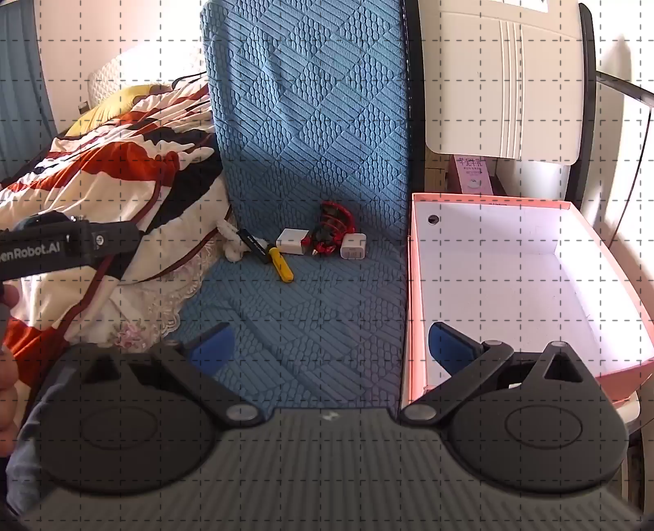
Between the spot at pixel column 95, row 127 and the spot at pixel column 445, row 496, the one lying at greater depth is the spot at pixel column 95, row 127.
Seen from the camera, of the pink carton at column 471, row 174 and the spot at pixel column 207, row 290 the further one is the pink carton at column 471, row 174.
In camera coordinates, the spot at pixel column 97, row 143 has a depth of 84.8 cm.
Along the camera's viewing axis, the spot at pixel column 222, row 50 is 43.0 cm out.
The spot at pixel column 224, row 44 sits 42.3 cm from the camera.
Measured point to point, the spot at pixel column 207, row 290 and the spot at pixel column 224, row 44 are 45.4 cm apart.
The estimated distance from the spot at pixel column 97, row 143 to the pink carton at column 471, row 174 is 161.2 cm.
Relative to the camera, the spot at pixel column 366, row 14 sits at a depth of 35.4 cm.
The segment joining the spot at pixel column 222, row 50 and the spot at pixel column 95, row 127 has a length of 152.9 cm.
